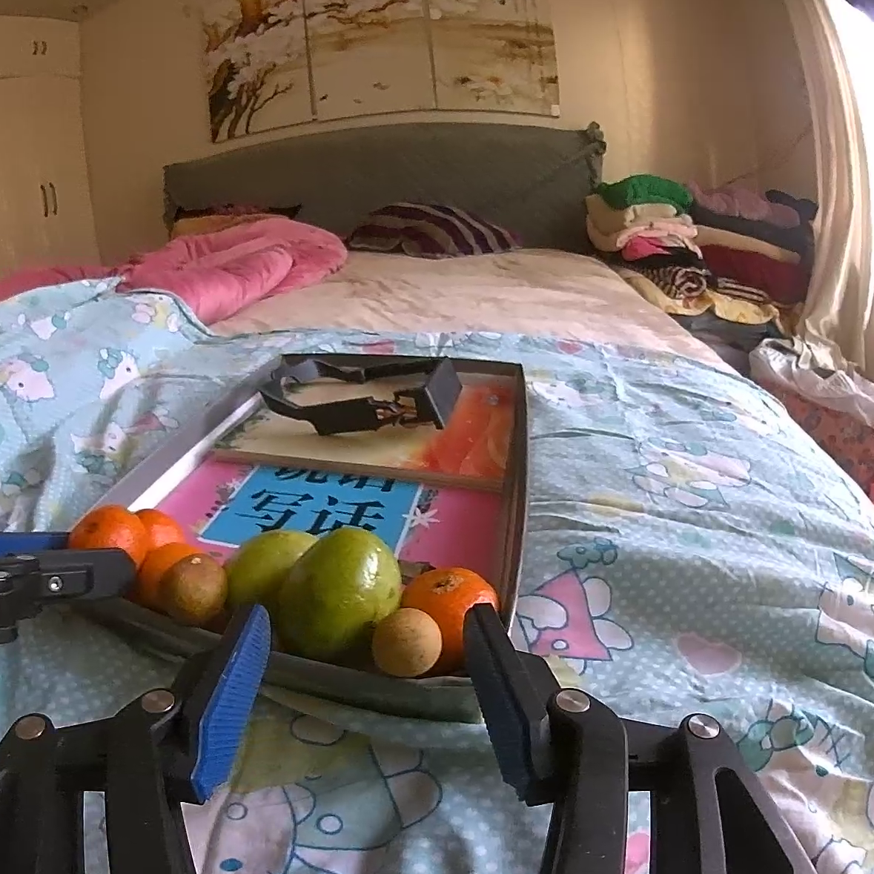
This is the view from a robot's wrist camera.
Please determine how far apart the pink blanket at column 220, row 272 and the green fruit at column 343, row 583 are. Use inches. 31.6in
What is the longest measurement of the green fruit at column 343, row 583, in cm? 5.1cm
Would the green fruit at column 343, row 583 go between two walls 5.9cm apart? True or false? true
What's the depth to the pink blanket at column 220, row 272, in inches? 29.8in
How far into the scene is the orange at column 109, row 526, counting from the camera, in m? 0.168m
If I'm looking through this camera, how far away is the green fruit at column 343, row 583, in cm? 14.8cm
